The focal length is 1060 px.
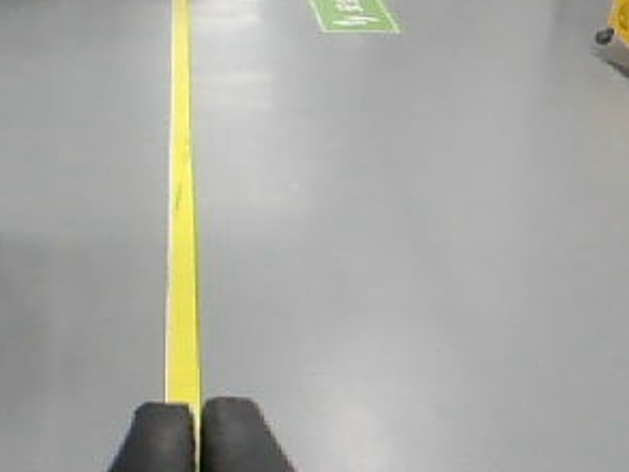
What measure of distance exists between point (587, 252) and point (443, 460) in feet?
2.72

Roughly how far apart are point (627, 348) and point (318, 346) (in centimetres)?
54.1

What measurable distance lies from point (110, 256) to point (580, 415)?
0.94m

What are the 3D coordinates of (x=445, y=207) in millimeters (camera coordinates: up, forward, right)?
(66, 2465, 295)

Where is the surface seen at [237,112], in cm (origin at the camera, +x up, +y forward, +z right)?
(34.3, 293.8, -21.3)

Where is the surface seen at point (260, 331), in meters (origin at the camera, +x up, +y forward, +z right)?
(-0.173, 1.922, -0.097)

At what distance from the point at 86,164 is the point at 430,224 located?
0.83 meters

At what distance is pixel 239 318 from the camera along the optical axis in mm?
1950

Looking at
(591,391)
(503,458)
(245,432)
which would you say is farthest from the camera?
(591,391)

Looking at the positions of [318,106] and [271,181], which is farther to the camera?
[318,106]

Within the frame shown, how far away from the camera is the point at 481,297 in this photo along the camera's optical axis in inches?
82.18

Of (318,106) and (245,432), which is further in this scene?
(318,106)

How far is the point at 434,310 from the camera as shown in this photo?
203.7 cm

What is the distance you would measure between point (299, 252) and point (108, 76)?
4.096 ft

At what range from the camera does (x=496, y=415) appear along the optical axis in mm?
1743

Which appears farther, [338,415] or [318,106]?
[318,106]

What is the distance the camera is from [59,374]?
173.6 centimetres

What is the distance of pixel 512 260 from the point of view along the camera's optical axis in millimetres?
2237

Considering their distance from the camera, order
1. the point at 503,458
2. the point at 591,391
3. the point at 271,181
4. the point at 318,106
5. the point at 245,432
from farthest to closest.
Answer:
the point at 318,106 > the point at 271,181 > the point at 591,391 > the point at 503,458 > the point at 245,432

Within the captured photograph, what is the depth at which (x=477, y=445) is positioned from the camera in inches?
65.51

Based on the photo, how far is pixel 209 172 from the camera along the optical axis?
2536mm

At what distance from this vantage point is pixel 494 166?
106.61 inches

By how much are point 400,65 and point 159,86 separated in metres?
0.79
